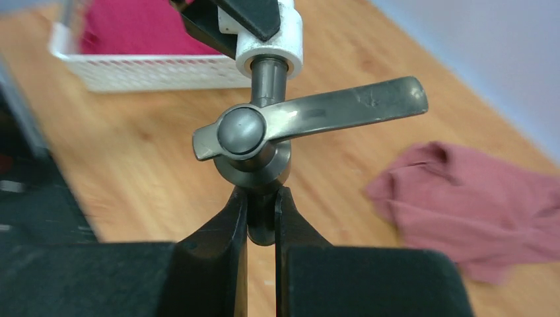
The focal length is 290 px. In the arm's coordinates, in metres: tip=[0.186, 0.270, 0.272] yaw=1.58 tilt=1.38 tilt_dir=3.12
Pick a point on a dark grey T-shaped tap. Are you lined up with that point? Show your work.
Dark grey T-shaped tap: at (310, 115)
Going straight down, the gripper lands at: (266, 194)
Gap right in the image ≈ 0.010 m
Gap up in the image ≈ 0.008 m
Image right, in the arm's axes = (cos(yaw), sin(yaw)) = (cos(1.58), sin(1.58)) = (-0.009, 1.000)
Image up, in the arm's axes = (-sin(yaw), cos(yaw)) = (-1.000, -0.009)
Move = gap right × image right + gap up × image up = 0.010 × (-0.009, 1.000) + 0.008 × (-1.000, -0.009) = (-0.008, 0.010) m
New position = tip + move = (0.186, 0.270) + (-0.008, 0.010) = (0.178, 0.280) m
Length of the move = √((-0.008)² + 0.010²) = 0.013 m
Lined up (within 0.02 m)? 0.013 < 0.02, so yes
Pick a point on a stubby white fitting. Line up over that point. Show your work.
Stubby white fitting: at (270, 43)
Going straight down, the gripper lands at: (266, 194)
Gap right in the image ≈ -0.004 m
Gap up in the image ≈ 0.063 m
Image right, in the arm's axes = (cos(yaw), sin(yaw)) = (cos(1.58), sin(1.58)) = (-0.009, 1.000)
Image up, in the arm's axes = (-sin(yaw), cos(yaw)) = (-1.000, -0.009)
Move = gap right × image right + gap up × image up = -0.004 × (-0.009, 1.000) + 0.063 × (-1.000, -0.009) = (-0.063, -0.005) m
New position = tip + move = (0.186, 0.270) + (-0.063, -0.005) = (0.123, 0.265) m
Length of the move = √((-0.063)² + (-0.005)²) = 0.063 m
Lined up before moving (within 0.02 m)? 0.063 ≥ 0.02, so no
